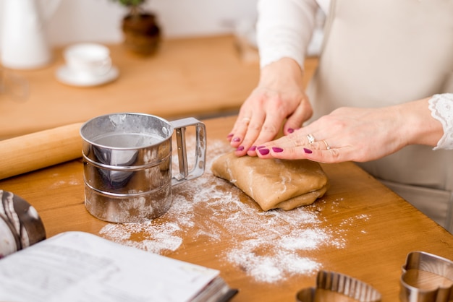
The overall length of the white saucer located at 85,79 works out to 0.14 metres.
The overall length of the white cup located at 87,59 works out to 0.11 metres.
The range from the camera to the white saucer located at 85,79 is 1.78 metres.
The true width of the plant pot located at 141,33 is 0.11 metres.
